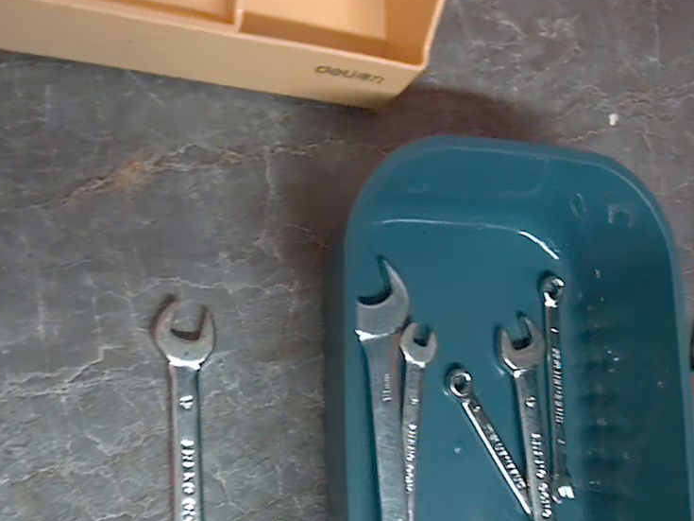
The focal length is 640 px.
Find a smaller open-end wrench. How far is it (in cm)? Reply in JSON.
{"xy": [457, 379], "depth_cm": 31.9}
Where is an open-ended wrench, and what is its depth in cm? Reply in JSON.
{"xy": [381, 317], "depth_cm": 30.3}
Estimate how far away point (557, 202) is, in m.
0.312
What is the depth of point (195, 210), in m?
0.287
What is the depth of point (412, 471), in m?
0.304
